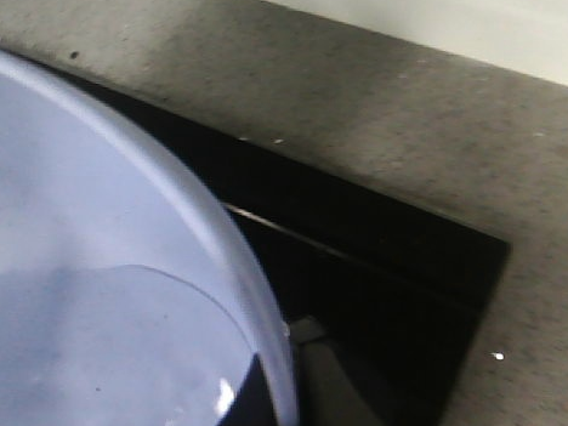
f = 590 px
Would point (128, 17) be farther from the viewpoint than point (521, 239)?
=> yes
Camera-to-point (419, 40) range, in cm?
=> approx. 39.8 cm
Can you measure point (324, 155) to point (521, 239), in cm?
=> approx. 12.8 cm
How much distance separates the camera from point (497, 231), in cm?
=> approx. 33.9 cm
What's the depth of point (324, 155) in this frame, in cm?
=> approx. 37.9 cm
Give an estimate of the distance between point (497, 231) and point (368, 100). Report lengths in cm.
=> approx. 11.8 cm
